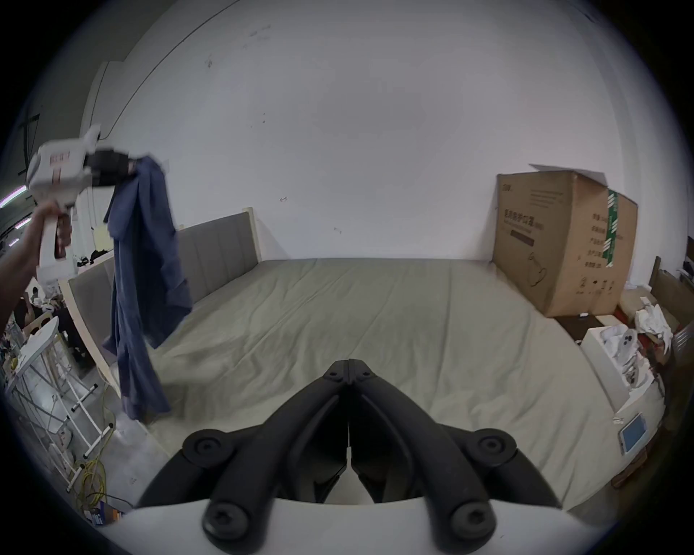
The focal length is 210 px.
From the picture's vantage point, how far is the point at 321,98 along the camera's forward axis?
0.872 metres

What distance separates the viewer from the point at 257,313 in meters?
0.703

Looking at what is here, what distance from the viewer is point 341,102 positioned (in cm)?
86.4

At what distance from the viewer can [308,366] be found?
456 mm

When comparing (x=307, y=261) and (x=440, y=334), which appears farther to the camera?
(x=307, y=261)

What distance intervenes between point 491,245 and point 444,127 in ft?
2.321

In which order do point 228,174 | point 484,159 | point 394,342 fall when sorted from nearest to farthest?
1. point 394,342
2. point 484,159
3. point 228,174

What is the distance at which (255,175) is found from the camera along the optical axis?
1.151m

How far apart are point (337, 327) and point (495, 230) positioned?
102.9 centimetres

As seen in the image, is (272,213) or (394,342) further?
(272,213)

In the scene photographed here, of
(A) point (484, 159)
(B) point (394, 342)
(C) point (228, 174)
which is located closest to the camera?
(B) point (394, 342)

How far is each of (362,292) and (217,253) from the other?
2.643 ft

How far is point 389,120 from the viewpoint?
2.824 ft

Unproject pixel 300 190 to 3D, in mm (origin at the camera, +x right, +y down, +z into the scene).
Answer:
(-278, -521, 1135)

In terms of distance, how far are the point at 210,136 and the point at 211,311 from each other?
1.344 meters

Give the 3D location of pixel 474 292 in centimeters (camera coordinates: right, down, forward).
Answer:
(50.0, 5.6, 70.3)

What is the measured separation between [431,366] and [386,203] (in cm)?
88.3

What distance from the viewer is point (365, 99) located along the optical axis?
833 mm

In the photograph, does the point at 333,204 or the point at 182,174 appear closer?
the point at 333,204

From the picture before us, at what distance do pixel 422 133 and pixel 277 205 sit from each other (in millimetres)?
957

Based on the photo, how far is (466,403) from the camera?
0.311 m

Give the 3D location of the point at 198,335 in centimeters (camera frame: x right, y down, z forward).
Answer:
(-52.0, 20.2, 58.4)

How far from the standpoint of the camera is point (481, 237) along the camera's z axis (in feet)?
3.253
